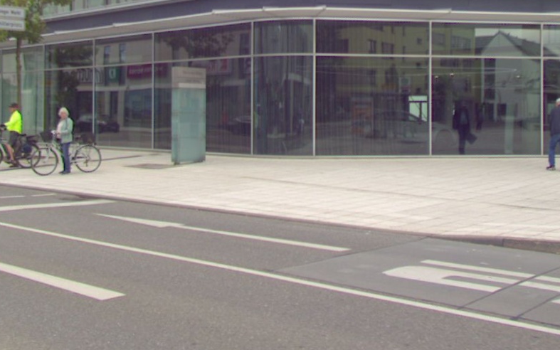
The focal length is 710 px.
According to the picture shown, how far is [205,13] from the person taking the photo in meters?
22.8

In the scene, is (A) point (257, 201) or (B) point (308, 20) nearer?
(A) point (257, 201)

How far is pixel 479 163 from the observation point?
20.7 m

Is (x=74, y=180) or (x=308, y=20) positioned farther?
(x=308, y=20)

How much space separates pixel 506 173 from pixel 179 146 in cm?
880

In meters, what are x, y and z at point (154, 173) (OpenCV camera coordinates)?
(-3.24, -0.06, 18.41)

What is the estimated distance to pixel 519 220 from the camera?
421 inches

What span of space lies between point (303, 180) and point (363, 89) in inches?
2477

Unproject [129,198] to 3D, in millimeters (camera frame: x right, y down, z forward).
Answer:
(-2911, 416, 13907)

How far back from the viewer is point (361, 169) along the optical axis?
61.5ft

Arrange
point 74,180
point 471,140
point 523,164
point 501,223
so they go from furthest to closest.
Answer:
point 471,140, point 523,164, point 74,180, point 501,223

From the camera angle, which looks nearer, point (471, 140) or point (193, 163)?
point (193, 163)

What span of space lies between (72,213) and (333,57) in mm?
11340

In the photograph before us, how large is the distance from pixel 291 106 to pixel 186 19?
4.09m

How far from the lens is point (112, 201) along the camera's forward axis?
44.7 feet

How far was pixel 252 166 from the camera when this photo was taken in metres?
19.5

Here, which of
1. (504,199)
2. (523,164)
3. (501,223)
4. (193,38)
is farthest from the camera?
(193,38)

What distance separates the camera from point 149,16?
971 inches

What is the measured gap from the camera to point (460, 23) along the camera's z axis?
72.6ft

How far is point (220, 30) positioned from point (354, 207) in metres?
13.0

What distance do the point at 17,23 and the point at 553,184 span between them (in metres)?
14.6

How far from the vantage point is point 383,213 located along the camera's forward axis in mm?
11660

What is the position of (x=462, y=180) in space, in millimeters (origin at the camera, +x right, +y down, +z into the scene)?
(4279, 103, 16766)
